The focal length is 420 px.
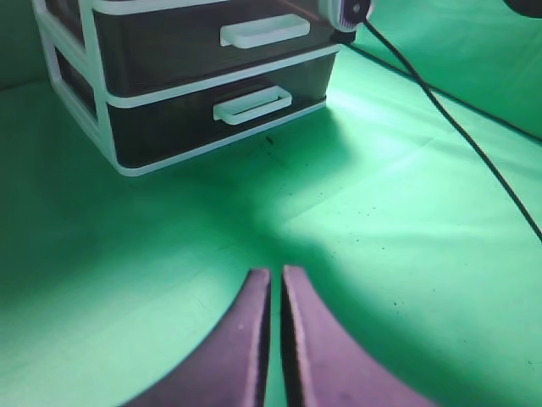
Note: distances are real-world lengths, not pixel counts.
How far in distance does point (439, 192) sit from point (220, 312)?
324mm

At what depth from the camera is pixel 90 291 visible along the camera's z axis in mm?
369

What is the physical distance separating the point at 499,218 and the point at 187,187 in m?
0.379

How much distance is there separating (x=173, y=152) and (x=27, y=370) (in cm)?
26.1

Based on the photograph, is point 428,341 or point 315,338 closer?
point 315,338

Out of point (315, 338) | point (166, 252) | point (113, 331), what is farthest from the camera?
point (166, 252)

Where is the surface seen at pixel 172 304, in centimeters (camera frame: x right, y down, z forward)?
(-8.7, 10.2, 37.1)

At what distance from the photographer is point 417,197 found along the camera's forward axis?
522mm

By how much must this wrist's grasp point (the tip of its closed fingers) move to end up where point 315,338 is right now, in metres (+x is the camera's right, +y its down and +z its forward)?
(0.006, -0.003, -0.039)

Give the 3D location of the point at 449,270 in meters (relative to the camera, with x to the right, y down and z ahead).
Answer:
(0.188, 0.086, 0.443)

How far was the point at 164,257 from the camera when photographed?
0.405 m

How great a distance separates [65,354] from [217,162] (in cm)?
26.4

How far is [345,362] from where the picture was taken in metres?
0.073

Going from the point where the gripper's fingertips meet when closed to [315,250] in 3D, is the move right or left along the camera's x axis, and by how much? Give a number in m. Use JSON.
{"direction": "right", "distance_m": 0.044}

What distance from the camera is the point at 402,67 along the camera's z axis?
0.750 meters

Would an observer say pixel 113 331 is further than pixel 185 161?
No

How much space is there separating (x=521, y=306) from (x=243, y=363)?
1.457ft

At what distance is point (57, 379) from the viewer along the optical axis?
31.4cm

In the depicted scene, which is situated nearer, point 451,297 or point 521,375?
point 521,375

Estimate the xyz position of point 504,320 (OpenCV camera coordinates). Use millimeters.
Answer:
(227, 127, 409)

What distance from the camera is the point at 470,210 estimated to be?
1.697 ft

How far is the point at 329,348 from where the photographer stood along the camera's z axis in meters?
0.078

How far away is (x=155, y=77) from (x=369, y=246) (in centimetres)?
28.2

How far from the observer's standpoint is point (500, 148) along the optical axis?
625 mm

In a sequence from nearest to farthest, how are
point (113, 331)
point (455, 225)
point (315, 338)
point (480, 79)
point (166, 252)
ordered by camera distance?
point (315, 338) < point (113, 331) < point (166, 252) < point (455, 225) < point (480, 79)

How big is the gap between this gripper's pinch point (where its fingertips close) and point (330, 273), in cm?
30.8

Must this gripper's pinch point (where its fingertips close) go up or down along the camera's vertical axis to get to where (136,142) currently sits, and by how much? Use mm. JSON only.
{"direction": "up", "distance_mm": 83}
